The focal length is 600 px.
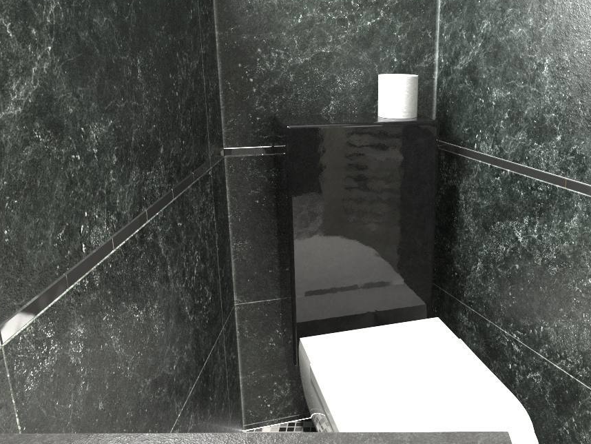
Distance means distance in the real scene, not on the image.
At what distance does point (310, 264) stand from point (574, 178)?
0.84 m

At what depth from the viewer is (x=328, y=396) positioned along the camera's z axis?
1.57m

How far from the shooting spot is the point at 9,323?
86 centimetres

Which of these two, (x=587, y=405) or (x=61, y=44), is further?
(x=587, y=405)

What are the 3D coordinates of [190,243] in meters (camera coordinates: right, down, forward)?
(-0.27, 0.06, 1.65)

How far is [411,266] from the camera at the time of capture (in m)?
1.99

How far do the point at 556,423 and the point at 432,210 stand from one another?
76 centimetres

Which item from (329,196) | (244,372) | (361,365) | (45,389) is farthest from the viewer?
(244,372)

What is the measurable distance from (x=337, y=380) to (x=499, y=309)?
0.62m

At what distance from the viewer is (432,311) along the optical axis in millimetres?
2294

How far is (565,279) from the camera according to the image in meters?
1.58

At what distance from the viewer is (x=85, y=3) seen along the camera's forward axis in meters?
1.07

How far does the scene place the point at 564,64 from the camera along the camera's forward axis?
4.88 feet

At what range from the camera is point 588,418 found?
156 centimetres

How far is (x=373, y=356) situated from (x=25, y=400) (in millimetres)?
1050

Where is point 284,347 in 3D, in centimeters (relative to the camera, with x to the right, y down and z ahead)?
(-4, 47, 226)

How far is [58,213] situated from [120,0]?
0.46 meters

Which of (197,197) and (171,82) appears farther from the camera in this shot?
(197,197)

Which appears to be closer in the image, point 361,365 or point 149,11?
point 149,11

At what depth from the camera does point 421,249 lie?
6.50 feet

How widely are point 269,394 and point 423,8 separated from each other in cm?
150

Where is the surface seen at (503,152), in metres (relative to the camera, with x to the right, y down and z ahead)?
(0.63, -0.21, 1.77)

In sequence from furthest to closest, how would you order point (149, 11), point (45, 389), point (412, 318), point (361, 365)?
point (412, 318) → point (361, 365) → point (149, 11) → point (45, 389)
